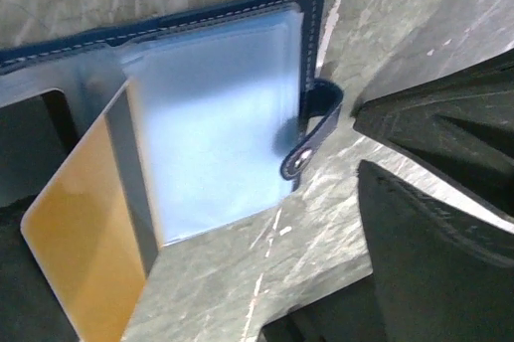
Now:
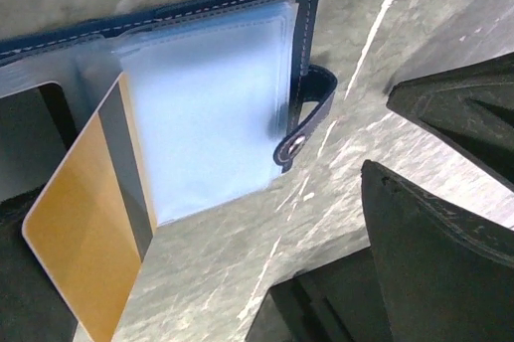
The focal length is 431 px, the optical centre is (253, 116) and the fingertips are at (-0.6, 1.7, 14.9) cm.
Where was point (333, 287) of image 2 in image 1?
[330, 324]
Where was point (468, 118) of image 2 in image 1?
[439, 136]
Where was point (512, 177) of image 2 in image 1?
[492, 198]
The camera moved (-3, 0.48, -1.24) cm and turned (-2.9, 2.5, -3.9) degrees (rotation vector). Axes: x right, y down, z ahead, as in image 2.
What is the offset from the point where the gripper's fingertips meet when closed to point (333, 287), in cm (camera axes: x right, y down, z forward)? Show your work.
In image 1: (330, 324)
Lens distortion: small
With the camera's turn undone = (330, 324) rotated by (2.9, -2.5, 3.9) degrees = (296, 301)
Shift in x = 296 − 333 = -37 px
Pixels from centre = 296 − 253 = 43 px
Depth = (focal length × move right − pixels from centre × move ahead) / shift = (431 × (-3) − 43 × (-1.24)) / (-37) = (-1293 − (-53.32)) / (-37) = -1239.68 / (-37) = 33.5 cm
Right of the camera = (x − centre x) × depth / focal length = (333 − 253) × 33.5 / 431 = 6.2 cm
Down from the camera = (y − centre y) × depth / focal length = (287 − 116) × 33.5 / 431 = 13.3 cm
From the fingertips = (right, down, depth) − fingertips = (6.2, 13.3, 33.5) − (-0.6, 1.7, 14.9) = (6.8, 11.6, 18.6) cm
Between the fingers? no
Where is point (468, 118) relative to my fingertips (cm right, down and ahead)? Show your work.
In image 1: (439, 136)
Lens distortion: small
With the camera's turn undone = (439, 136) rotated by (2.9, -2.5, 3.9) degrees = (416, 126)
Shift in x = 416 − 468 = -52 px
Pixels from centre = 416 − 253 = 163 px
Depth = (focal length × move right − pixels from centre × move ahead) / shift = (431 × (-3) − 163 × (-1.24)) / (-52) = (-1293 − (-202.12)) / (-52) = -1090.88 / (-52) = 21.0 cm
Right of the camera = (x − centre x) × depth / focal length = (468 − 253) × 21.0 / 431 = 10.5 cm
Down from the camera = (y − centre y) × depth / focal length = (118 − 116) × 21.0 / 431 = 0.1 cm
From the fingertips = (right, down, depth) − fingertips = (10.5, 0.1, 21.0) − (-0.6, 1.7, 14.9) = (11.1, -1.6, 6.1) cm
Between the fingers? no
